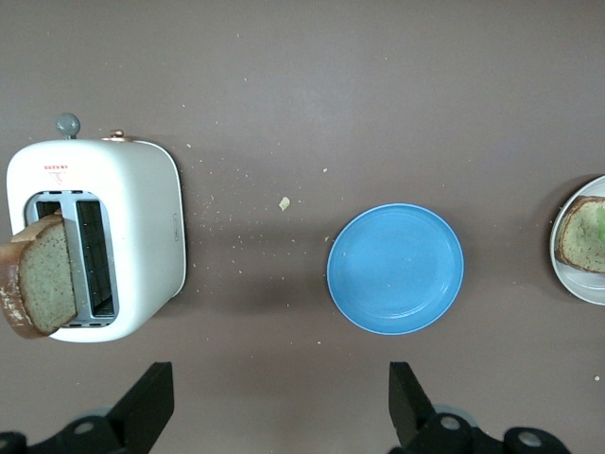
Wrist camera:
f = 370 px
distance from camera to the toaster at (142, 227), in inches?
15.8 in.
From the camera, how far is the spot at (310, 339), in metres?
0.578 m.
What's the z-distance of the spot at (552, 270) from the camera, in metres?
0.555 m.
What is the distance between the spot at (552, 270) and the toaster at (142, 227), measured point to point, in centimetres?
58.1 cm.
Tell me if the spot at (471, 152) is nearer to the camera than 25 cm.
No.
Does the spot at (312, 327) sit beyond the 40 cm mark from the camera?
Yes.
